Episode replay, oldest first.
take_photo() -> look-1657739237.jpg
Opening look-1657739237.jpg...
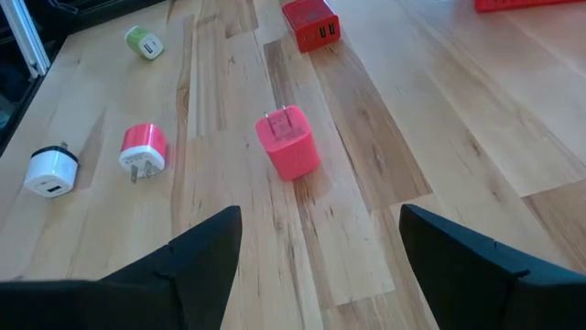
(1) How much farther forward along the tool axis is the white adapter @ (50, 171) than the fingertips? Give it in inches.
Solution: about 5.4 inches
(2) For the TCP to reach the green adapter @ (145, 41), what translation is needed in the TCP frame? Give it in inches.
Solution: left 7.8 inches, up 2.8 inches, forward 11.5 inches
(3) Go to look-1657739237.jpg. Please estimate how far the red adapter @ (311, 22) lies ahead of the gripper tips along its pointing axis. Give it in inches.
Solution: about 8.8 inches
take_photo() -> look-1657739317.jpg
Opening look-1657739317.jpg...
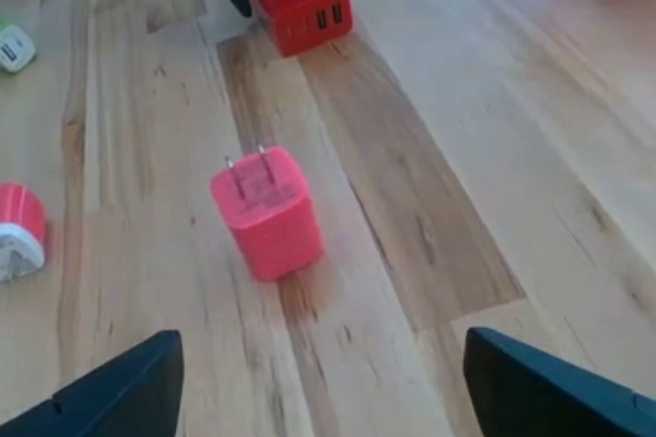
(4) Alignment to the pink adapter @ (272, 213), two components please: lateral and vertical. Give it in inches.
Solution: left 0.6 inches, up 0.2 inches
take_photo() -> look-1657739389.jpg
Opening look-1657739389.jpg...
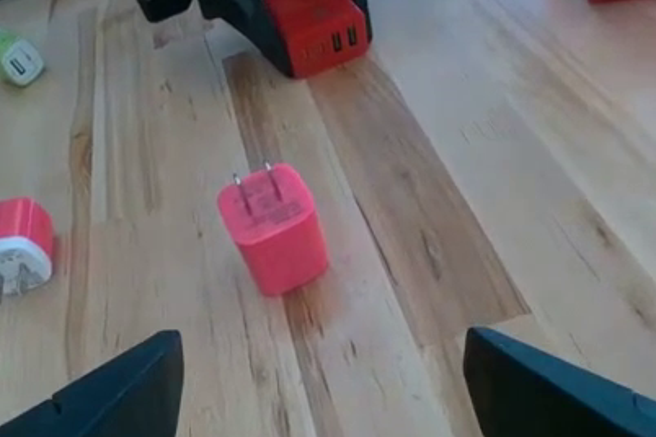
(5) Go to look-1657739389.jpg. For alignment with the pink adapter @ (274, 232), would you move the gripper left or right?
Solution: left
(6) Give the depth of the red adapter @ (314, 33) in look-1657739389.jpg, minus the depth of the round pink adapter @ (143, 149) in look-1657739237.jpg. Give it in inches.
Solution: 2.3 inches
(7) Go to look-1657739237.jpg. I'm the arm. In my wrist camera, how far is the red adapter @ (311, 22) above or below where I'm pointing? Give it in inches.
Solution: up 3.4 inches
